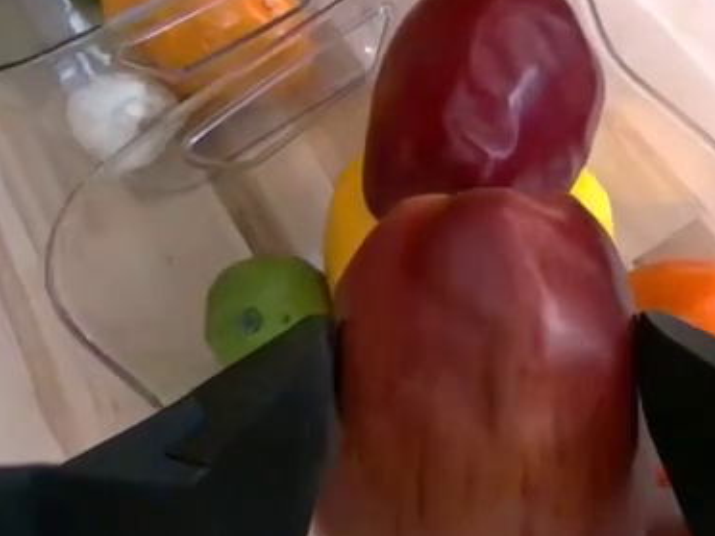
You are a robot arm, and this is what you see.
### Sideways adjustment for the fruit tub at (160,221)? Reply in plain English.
5.2 in to the left to line up with the fruit tub at (160,221).

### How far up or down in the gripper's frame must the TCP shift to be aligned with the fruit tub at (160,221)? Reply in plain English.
The up/down move of the end effector in its own frame that lines it up with the fruit tub at (160,221) is 1.4 in down.

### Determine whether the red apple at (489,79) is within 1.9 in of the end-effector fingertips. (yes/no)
No.

